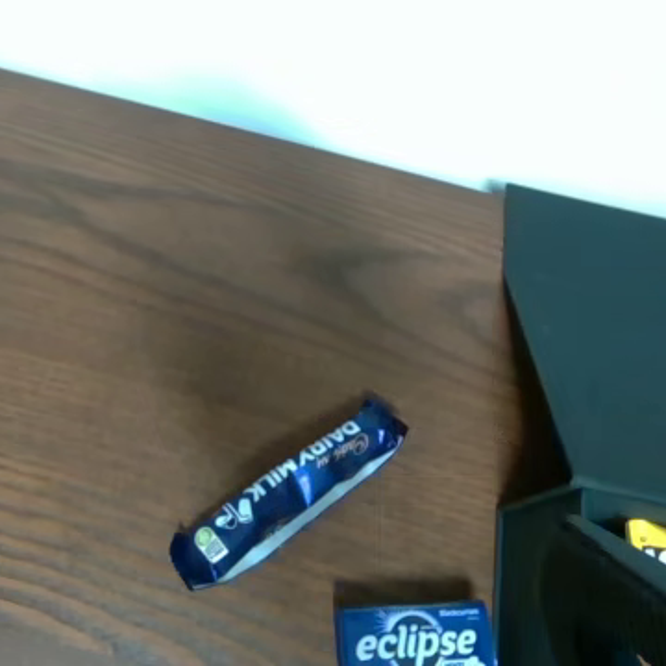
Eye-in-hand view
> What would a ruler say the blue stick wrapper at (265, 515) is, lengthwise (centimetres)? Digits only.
14.7
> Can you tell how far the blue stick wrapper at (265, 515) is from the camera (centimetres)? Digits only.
31.4
